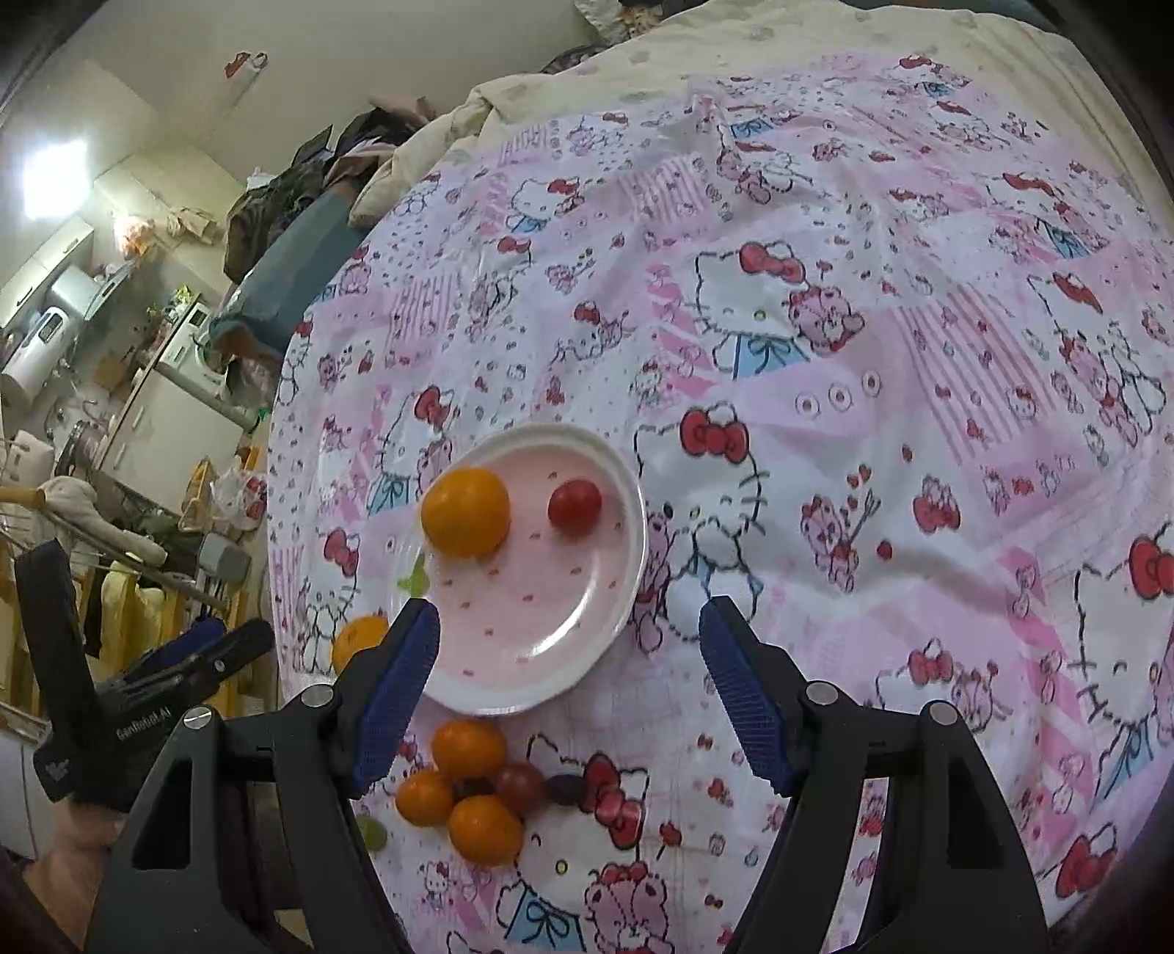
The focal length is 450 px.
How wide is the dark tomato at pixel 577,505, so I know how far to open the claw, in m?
about 0.032 m
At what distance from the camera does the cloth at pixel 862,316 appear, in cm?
about 22.1 cm
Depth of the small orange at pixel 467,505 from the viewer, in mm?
about 289 mm
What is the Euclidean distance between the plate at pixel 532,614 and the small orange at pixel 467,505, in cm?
about 8.2 cm
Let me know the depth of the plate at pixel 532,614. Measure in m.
about 0.278 m
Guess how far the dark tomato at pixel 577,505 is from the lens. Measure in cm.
about 27.0 cm
